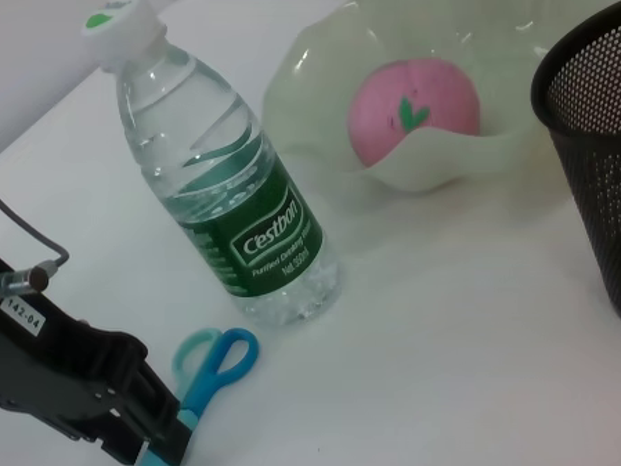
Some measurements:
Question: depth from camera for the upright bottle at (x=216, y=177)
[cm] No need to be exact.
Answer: about 36 centimetres

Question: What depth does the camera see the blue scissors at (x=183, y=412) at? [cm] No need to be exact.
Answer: about 41 centimetres

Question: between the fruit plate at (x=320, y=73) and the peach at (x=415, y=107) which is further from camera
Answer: the fruit plate

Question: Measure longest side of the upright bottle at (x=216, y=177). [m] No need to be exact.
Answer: about 0.18 metres

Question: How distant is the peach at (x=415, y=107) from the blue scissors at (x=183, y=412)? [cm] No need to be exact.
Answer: about 19 centimetres

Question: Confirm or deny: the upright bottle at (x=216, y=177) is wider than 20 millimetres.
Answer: yes

